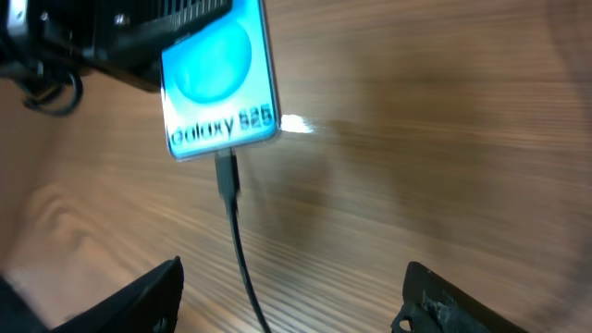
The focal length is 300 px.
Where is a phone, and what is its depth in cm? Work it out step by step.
Location: (220, 105)
Edges: (209, 25), (226, 147)
Apparent span = √((226 - 209)² + (147 - 25)²) = 123 px
Real span ≈ 7.0 cm
Distance from the camera = focal length × real span / apparent span = 300 × 7.0 / 123 = 17.1 cm
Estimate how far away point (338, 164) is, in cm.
30.0
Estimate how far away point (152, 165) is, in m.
0.465
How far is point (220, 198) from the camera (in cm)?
37.4
